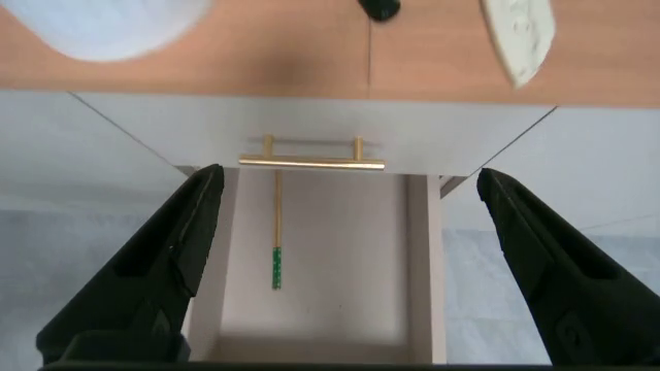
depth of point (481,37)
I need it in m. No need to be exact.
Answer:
Approx. 0.23 metres
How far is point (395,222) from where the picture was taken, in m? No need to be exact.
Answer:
Approx. 0.57 metres
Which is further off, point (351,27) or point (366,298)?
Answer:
Point (366,298)
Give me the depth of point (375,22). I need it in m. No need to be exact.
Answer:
Approx. 0.23 metres
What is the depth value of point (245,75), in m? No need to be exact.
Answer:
Approx. 0.22 metres
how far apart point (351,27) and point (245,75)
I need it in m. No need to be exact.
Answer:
Approx. 0.08 metres
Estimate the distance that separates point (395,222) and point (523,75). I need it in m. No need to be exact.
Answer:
Approx. 0.38 metres
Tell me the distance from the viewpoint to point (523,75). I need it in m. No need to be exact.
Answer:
Approx. 0.22 metres
